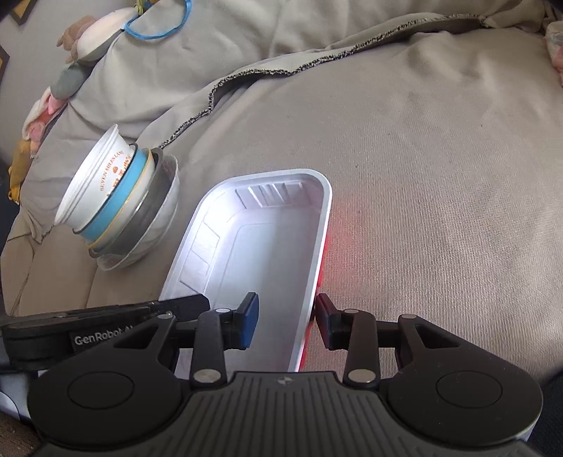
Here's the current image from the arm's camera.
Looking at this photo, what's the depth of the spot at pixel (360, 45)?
311 millimeters
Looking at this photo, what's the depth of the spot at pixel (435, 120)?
195 millimeters
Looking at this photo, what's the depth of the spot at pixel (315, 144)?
248 millimeters
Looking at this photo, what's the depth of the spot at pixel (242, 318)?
103 millimeters
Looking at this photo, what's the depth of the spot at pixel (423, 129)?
196 millimeters
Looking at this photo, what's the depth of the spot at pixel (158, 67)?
436 millimeters
